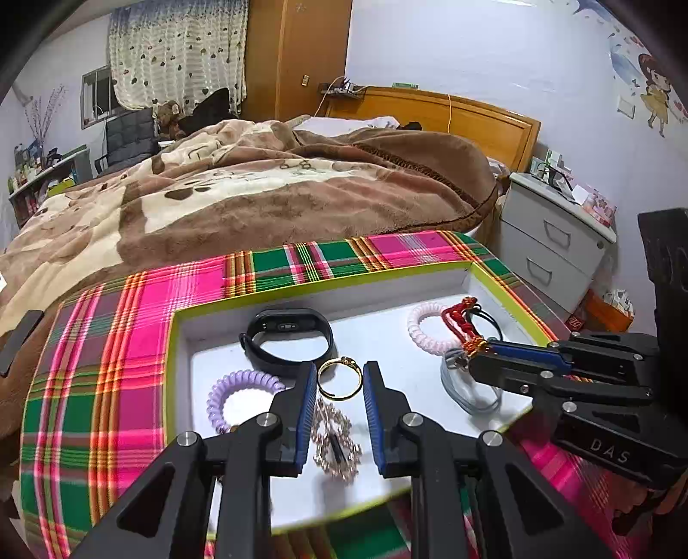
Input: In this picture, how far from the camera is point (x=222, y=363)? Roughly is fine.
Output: ~18 cm
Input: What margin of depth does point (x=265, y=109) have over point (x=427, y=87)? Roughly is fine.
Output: ~47 cm
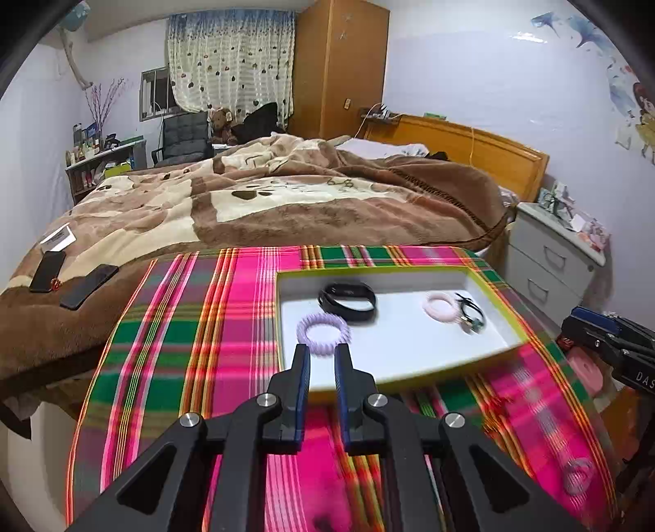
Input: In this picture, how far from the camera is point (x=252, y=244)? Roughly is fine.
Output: ~53 cm
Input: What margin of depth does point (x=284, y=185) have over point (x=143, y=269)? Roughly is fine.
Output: ~47 cm
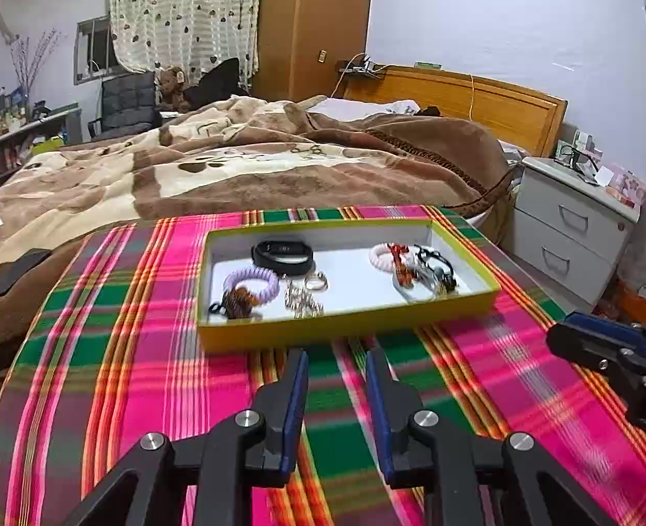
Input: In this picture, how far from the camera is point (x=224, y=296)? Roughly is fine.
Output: ~25 cm
